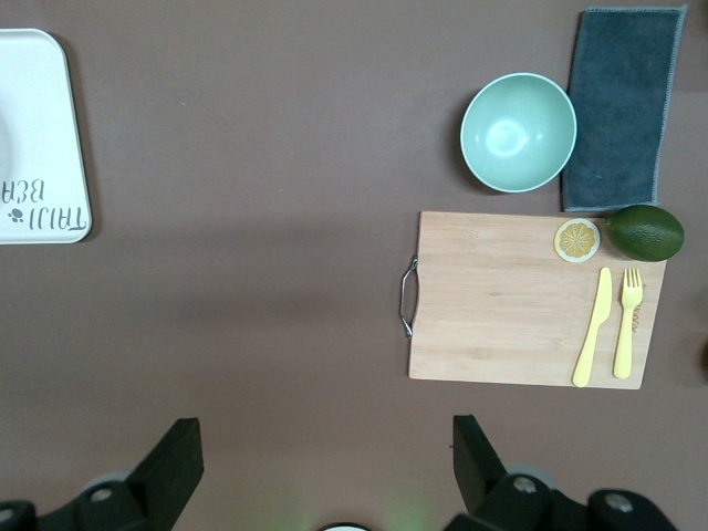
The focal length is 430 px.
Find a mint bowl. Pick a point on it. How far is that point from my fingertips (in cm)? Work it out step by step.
Where the fingertips would meet: pixel (328, 423), depth ≈ 16.4 cm
Mint bowl: pixel (519, 132), depth ≈ 53.1 cm
Forward = object depth - fingertip depth = 53.1 - 16.4 = 36.7 cm
Right of the fingertips ≈ 21.4 cm
Down from the fingertips ≈ -22.8 cm
Straight-line distance = √(forward² + right² + down²) = √(36.7² + 21.4² + (-22.8)²) = 48.2 cm
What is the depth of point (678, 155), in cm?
54.0
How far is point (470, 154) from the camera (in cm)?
52.2
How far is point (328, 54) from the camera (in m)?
0.53
